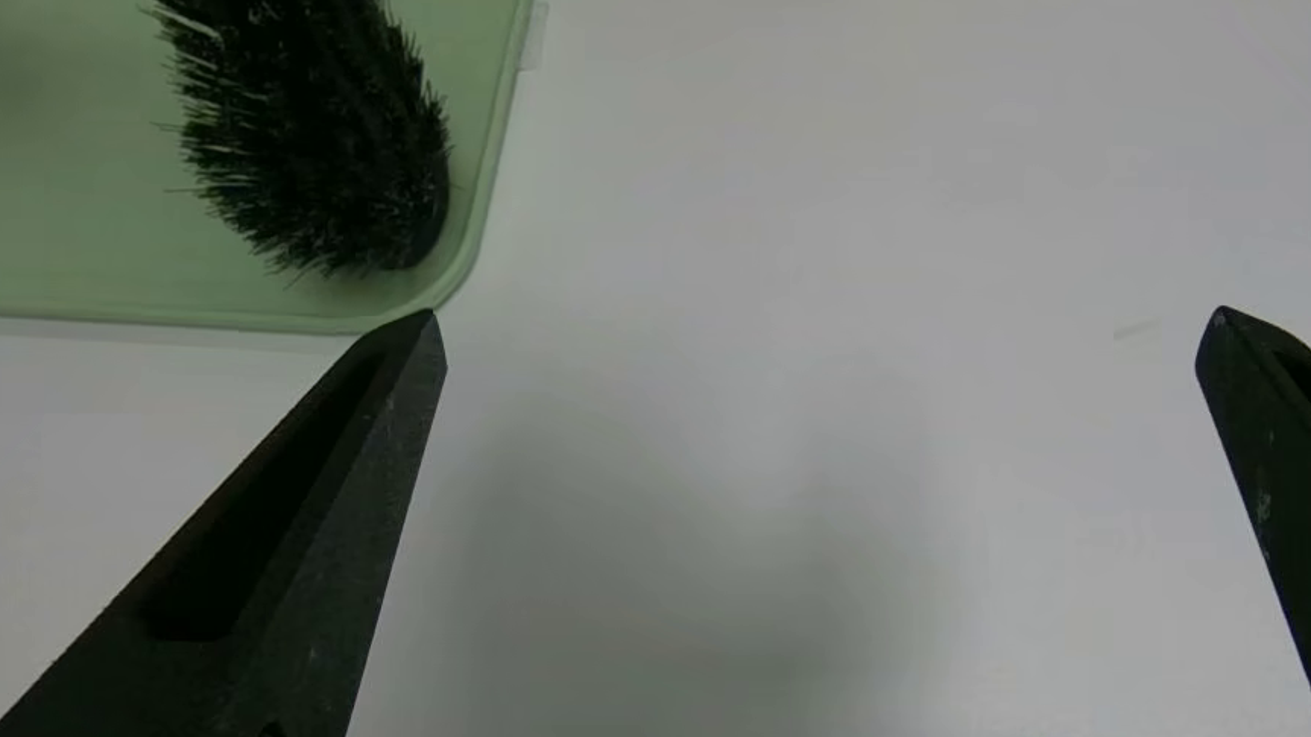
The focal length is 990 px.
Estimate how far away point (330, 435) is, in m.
0.098
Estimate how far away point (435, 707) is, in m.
0.261
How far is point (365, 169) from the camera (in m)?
0.254
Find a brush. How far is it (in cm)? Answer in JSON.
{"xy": [316, 123], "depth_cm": 25.3}
